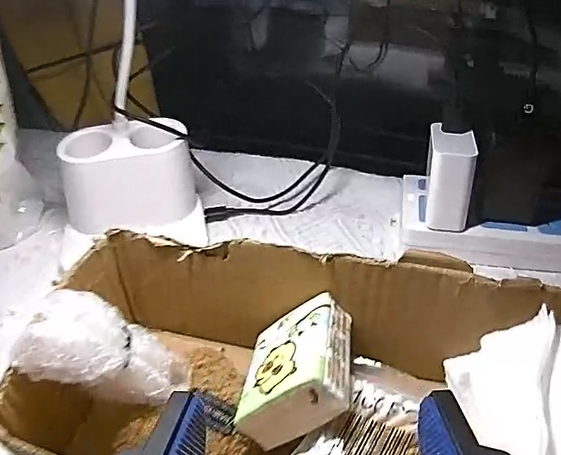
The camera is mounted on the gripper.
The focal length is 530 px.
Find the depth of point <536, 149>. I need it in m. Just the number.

0.305

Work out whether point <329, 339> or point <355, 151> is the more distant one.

point <355, 151>

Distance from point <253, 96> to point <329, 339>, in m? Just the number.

0.293

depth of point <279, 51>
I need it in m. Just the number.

0.443

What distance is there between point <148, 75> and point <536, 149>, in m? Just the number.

0.327

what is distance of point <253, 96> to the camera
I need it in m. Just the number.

0.461

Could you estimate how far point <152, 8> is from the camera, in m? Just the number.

0.424

